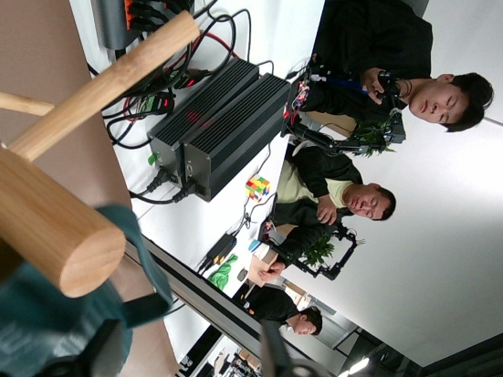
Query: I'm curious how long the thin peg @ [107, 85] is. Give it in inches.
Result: That's around 3.0 in.
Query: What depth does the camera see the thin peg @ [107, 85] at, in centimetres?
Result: Roughly 12.4 cm from the viewpoint.
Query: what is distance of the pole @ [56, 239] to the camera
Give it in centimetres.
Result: Around 9.6 cm.
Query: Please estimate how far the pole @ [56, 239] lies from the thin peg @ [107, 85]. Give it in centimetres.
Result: My estimate is 5.9 cm.
